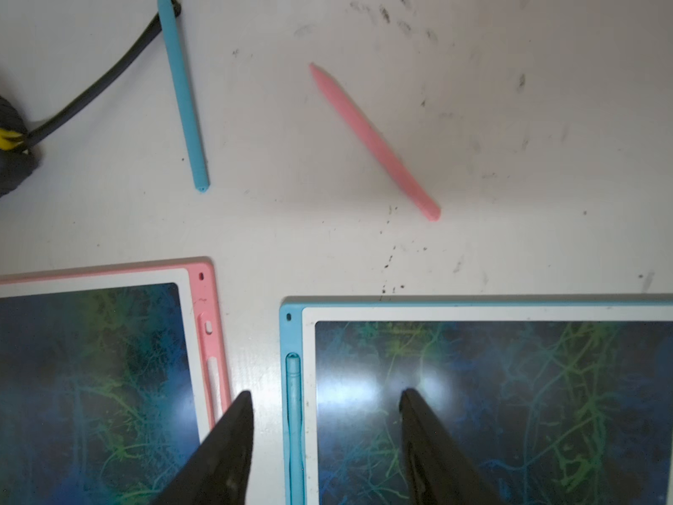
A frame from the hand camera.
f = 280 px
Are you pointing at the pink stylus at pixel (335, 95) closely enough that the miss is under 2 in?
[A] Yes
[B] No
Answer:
B
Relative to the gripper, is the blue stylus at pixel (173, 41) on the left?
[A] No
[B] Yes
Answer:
B
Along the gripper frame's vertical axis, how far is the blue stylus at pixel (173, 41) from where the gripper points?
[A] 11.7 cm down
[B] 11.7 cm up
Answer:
B
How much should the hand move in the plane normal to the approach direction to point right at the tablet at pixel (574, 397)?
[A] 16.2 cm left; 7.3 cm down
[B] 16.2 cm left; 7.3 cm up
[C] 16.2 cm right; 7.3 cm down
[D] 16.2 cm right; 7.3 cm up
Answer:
C
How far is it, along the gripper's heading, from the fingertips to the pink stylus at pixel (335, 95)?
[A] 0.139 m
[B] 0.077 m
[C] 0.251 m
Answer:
A
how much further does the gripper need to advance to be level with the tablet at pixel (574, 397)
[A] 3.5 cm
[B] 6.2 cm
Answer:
B
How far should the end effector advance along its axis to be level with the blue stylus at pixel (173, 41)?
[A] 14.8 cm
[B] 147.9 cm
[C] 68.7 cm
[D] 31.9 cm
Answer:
A
